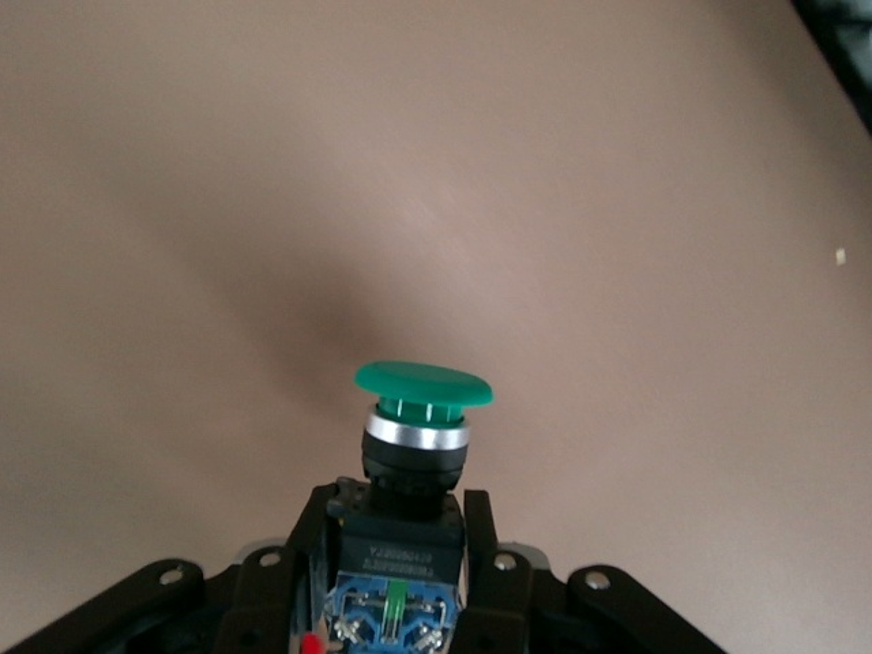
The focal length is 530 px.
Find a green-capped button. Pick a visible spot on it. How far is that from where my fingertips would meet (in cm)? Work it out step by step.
Where the fingertips would meet: pixel (404, 521), depth ≈ 16.4 cm
Green-capped button: pixel (418, 394), depth ≈ 14.0 cm
Ahead = object depth - fingertip depth = 14.0 - 16.4 = -2.4 cm
Right of the fingertips ≈ 0.5 cm
Down from the fingertips ≈ -4.3 cm
Straight-line distance = √(ahead² + right² + down²) = √((-2.4)² + 0.5² + (-4.3)²) = 4.9 cm
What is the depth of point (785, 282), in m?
0.341
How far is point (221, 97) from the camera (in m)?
0.289
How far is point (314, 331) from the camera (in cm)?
31.6
